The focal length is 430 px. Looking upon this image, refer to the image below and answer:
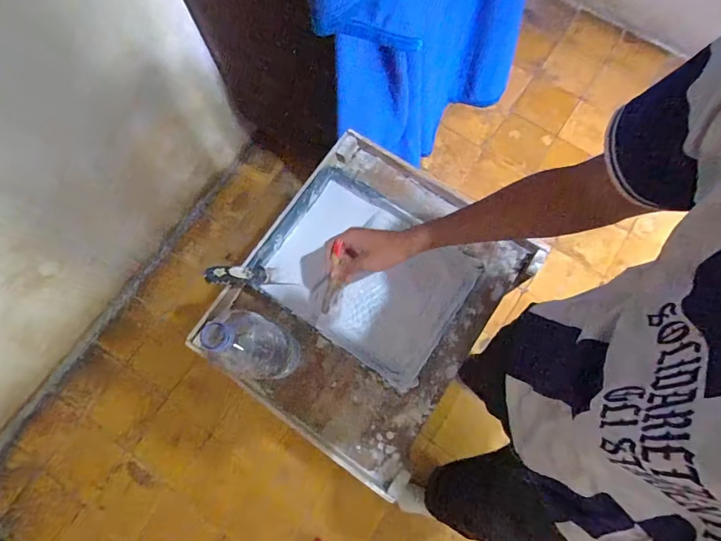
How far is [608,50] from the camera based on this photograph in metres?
1.923

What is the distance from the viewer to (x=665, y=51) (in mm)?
1972

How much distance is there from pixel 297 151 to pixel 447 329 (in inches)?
41.78

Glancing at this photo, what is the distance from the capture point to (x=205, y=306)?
1.574 metres

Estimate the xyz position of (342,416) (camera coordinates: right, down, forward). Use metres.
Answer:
(-0.033, 0.259, 0.757)

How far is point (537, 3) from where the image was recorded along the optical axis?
6.007 ft

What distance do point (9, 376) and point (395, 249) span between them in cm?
139.6

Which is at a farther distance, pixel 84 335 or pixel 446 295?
pixel 84 335

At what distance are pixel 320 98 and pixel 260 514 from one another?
1.360 m

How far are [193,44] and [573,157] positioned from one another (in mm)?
1415

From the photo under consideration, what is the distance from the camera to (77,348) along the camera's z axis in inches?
57.24

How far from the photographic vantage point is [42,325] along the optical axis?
1.315m

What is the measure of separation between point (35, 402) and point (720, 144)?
179.3cm

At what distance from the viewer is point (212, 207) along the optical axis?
1.596m

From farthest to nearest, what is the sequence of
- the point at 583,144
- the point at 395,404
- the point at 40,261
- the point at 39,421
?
the point at 583,144 → the point at 39,421 → the point at 40,261 → the point at 395,404

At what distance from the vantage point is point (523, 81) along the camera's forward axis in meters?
1.749

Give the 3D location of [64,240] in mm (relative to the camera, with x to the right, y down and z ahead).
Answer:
(-789, -81, 1135)

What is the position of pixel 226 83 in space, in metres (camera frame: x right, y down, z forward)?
(-0.423, -0.590, 1.346)

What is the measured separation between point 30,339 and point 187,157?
758 mm

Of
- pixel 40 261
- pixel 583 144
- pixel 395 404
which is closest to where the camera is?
pixel 395 404

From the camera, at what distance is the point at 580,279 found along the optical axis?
61.94 inches

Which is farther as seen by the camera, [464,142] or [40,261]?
[464,142]

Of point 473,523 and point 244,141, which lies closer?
point 473,523
